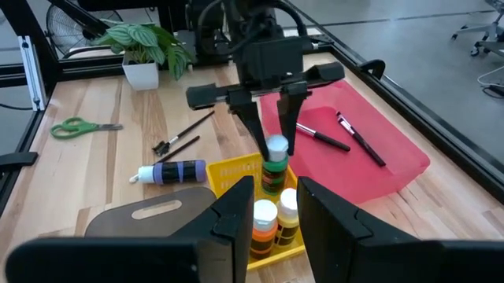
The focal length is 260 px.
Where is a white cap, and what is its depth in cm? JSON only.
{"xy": [264, 207], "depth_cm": 26.6}
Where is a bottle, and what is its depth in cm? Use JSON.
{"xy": [287, 218], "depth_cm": 28.0}
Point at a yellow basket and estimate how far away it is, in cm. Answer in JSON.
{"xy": [226, 171], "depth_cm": 37.6}
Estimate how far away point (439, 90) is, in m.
2.385
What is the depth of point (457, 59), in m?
2.821
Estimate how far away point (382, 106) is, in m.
0.585
